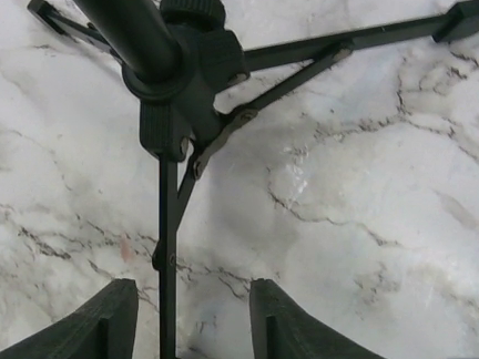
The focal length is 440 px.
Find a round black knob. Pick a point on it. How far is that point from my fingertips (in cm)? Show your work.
Where the fingertips would meet: pixel (193, 291), depth: about 14.9 cm
Round black knob: pixel (192, 7), depth: about 13.0 cm
Ahead = object depth - fingertip depth = 13.0 - 14.9 = -1.9 cm
Right of the fingertips: about 0.0 cm
Down from the fingertips: about -8.8 cm
Straight-line distance = sqrt(ahead^2 + right^2 + down^2) = sqrt((-1.9)^2 + 0.0^2 + (-8.8)^2) = 9.0 cm
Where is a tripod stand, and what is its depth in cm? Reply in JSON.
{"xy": [177, 54], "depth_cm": 11.7}
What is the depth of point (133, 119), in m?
0.20
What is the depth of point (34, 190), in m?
0.21
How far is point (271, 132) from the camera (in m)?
0.18
